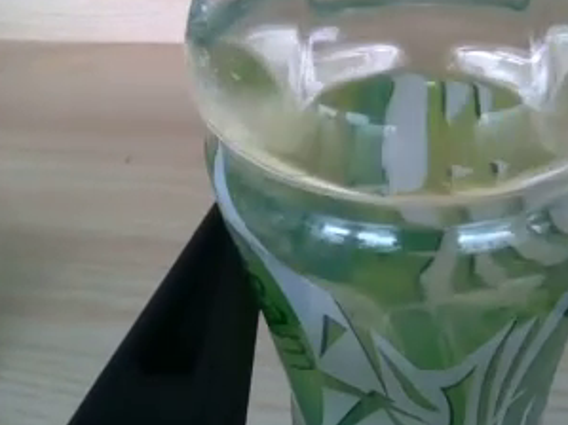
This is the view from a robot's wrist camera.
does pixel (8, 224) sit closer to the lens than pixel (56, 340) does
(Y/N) N
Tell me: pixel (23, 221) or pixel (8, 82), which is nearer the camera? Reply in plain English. In the comparison between pixel (23, 221) and pixel (8, 82), the closer to the camera is pixel (23, 221).
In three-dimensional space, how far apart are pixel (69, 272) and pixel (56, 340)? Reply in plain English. The actual distance between pixel (69, 272) and pixel (56, 340) is close to 0.045 meters.
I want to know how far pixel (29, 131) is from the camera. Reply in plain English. Pixel (29, 131) lies at roughly 0.463 meters from the camera.
